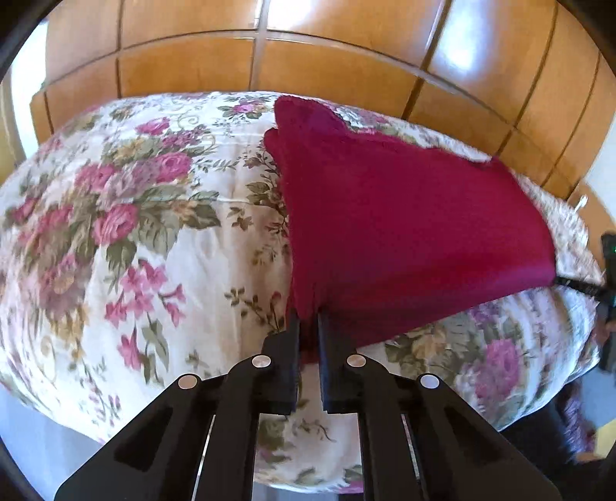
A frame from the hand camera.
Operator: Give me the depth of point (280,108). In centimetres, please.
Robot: 20.6cm
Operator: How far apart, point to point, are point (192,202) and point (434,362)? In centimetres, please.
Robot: 21.5cm
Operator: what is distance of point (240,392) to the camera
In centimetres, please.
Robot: 6.1cm
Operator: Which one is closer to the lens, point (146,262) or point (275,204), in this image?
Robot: point (146,262)
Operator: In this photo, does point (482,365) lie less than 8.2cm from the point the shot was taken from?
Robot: no
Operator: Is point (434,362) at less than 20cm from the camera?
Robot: yes
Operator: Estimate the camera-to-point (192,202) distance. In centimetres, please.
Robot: 17.2cm
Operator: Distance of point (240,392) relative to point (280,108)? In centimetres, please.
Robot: 24.1cm
